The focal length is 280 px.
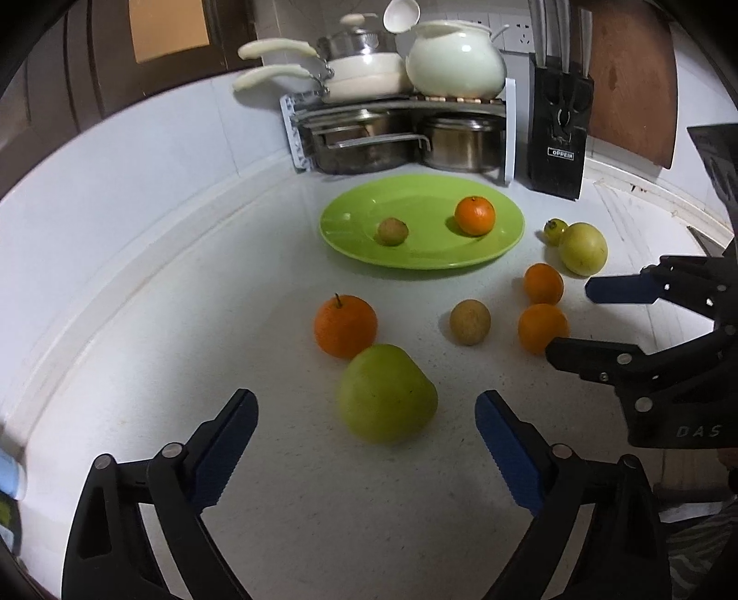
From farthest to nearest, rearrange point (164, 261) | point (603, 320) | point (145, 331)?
point (164, 261) → point (145, 331) → point (603, 320)

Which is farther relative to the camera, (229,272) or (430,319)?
(229,272)

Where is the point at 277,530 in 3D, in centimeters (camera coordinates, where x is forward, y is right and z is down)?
(11.1, -4.6, 11.4)

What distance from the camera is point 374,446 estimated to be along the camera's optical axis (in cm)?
14.2

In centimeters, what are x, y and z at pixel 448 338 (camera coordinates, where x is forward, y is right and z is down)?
(18.6, 5.6, 1.7)

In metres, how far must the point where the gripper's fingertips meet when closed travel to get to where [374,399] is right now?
0.015

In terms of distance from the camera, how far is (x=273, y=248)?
1.010ft

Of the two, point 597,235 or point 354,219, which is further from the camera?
point 354,219

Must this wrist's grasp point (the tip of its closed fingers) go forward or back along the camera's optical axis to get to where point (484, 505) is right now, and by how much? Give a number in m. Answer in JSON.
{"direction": "back", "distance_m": 0.022}

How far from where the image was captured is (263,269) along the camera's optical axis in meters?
0.279

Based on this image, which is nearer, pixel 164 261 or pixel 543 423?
pixel 543 423

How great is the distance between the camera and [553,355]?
12.0 cm

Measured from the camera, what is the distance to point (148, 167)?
0.272m

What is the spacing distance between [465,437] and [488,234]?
196 millimetres

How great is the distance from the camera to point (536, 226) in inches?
10.78

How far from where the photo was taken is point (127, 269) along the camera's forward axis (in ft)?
0.927

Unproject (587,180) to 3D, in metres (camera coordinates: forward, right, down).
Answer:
(0.386, 0.440, -0.261)

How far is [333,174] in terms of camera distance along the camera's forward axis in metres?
0.474

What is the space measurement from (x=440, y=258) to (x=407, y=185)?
0.180 m

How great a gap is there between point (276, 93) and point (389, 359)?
1.809 ft

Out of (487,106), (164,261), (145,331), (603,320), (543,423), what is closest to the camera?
(543,423)

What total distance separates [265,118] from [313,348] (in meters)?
0.467

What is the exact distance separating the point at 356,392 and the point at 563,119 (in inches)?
16.88

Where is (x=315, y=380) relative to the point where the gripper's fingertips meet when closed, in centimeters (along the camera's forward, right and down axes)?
(4.7, -3.2, 0.9)

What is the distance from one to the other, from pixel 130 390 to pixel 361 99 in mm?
497

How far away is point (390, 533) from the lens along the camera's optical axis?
10.6 cm

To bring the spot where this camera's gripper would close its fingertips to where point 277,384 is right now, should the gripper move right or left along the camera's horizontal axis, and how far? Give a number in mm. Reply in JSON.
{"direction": "left", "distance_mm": 59}
